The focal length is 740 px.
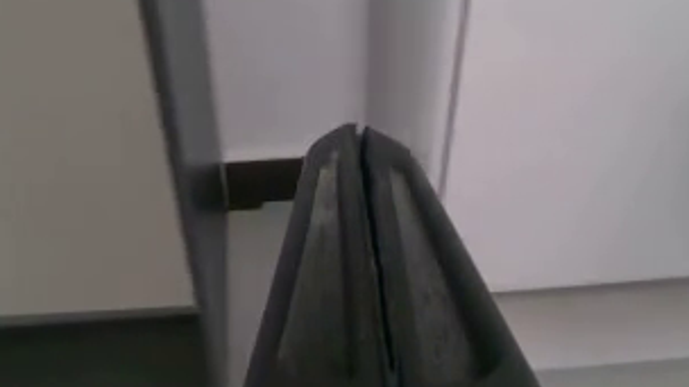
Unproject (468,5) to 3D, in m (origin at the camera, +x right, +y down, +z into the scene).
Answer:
(0.072, -0.110, 0.436)

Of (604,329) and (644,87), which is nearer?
(644,87)

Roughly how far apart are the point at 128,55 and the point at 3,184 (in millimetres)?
134

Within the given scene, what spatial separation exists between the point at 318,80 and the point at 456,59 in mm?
315

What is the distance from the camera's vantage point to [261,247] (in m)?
0.814

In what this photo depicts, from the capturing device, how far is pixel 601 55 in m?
0.468

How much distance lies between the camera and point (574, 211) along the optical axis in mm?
559

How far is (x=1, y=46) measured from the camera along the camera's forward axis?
1.357 ft

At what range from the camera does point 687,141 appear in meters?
0.524

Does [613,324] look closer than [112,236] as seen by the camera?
No

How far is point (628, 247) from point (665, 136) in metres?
0.110

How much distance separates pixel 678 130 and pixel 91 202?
404 millimetres

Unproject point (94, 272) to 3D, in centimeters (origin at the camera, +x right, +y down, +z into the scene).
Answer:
(-18.7, 5.9, 54.3)

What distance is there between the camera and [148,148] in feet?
1.560

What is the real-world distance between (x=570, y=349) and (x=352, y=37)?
0.366 meters

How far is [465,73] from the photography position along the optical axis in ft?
1.531

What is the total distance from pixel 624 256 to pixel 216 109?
420 millimetres

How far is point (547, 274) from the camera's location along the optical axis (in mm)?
605

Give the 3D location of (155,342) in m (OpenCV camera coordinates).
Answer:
(-0.172, 0.136, 0.663)

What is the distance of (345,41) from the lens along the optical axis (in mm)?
735
